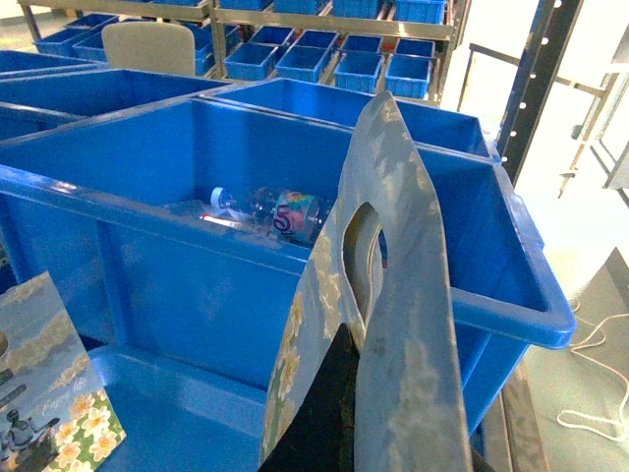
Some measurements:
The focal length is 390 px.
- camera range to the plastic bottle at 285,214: 21.1 inches
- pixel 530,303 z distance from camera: 10.6 inches
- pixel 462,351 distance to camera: 10.1 inches
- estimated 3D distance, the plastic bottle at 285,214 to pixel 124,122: 9.1 inches
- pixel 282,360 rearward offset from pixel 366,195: 2.3 inches
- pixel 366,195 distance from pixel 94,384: 11.2 inches
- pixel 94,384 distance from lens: 11.4 inches
